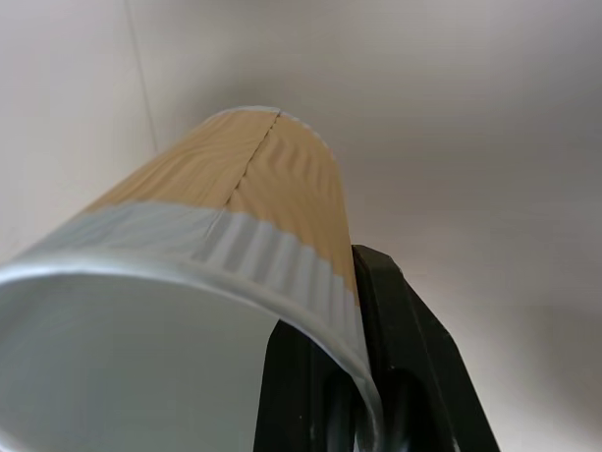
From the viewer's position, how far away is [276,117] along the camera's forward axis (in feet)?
0.456

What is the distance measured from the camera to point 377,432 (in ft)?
0.200

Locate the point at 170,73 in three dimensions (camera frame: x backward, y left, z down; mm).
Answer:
(-193, 65, -77)

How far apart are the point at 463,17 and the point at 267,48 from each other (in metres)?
0.079

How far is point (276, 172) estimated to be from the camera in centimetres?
8.2

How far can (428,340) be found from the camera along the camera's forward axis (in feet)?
0.198

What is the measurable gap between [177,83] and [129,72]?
0.033 m

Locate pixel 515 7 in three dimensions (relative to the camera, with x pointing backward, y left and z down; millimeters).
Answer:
(-128, -71, -73)

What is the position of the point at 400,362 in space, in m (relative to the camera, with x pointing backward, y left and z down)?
(-0.057, -0.015, 0.020)

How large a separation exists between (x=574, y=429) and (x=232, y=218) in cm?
16.3

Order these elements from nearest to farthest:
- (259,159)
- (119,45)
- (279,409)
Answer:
1. (279,409)
2. (259,159)
3. (119,45)

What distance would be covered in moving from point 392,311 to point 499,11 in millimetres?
121

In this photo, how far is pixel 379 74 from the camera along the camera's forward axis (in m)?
0.153

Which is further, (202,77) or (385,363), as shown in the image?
(202,77)

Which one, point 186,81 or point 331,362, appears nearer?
point 331,362

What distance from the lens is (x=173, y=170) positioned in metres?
0.077

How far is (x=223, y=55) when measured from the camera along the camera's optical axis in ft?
0.584

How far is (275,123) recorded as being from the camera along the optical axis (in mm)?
130

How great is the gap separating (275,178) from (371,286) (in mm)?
29

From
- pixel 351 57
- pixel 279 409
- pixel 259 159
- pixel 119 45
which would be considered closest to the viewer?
pixel 279 409

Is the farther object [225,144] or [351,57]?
[351,57]

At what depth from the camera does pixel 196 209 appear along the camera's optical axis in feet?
0.201
